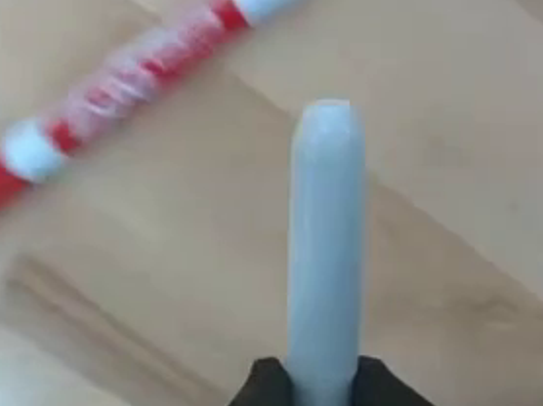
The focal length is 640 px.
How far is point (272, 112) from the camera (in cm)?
13.6
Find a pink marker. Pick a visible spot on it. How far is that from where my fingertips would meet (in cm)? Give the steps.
Where the fingertips would meet: at (319, 379), depth: about 10.9 cm
Pink marker: at (319, 289), depth: about 9.5 cm
Ahead = object depth - fingertip depth = 9.5 - 10.9 = -1.4 cm
Right of the fingertips: about -0.1 cm
Down from the fingertips: about -1.6 cm
Straight-line distance = sqrt(ahead^2 + right^2 + down^2) = sqrt((-1.4)^2 + (-0.1)^2 + (-1.6)^2) = 2.1 cm
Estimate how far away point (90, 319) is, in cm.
16.0
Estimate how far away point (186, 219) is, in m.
0.147
